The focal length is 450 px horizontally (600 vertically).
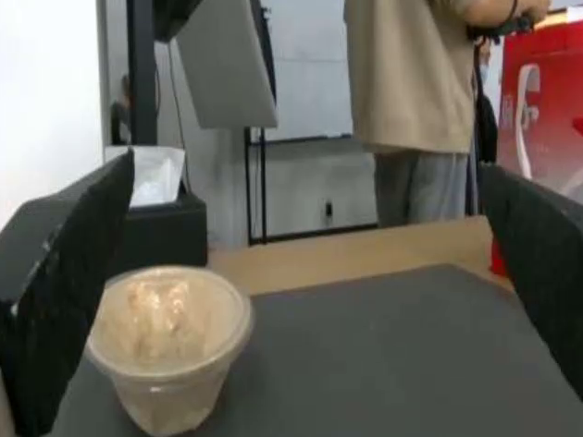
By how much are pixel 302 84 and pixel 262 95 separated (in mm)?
1188

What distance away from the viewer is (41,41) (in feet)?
2.454

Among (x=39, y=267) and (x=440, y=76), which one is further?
(x=440, y=76)

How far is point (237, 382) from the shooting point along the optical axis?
470 mm

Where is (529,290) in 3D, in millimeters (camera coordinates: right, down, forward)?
(56, 13, 109)

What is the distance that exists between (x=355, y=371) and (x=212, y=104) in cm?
173.8

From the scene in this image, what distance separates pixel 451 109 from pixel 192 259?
0.879m

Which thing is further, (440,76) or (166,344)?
(440,76)

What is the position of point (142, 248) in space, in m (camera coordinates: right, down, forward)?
(-0.237, 0.035, 0.705)

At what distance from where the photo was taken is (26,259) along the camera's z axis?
0.264 feet

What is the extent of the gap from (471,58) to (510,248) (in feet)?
4.340

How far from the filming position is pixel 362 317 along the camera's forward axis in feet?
1.965

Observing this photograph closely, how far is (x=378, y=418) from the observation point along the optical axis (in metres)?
0.410

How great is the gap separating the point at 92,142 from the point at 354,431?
0.634 meters

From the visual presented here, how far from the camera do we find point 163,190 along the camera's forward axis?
0.762 m

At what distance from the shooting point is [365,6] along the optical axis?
1.347m

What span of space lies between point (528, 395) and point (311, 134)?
271.9 cm

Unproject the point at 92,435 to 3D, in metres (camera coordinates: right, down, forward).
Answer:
(-0.178, 0.145, 0.399)

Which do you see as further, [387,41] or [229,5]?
[229,5]

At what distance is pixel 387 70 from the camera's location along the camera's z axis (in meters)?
1.300

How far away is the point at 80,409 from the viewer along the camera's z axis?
0.433 meters

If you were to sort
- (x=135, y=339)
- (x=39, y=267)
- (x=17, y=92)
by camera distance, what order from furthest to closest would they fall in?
1. (x=17, y=92)
2. (x=135, y=339)
3. (x=39, y=267)

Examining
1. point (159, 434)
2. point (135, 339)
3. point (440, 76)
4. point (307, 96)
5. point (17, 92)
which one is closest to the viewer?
point (159, 434)
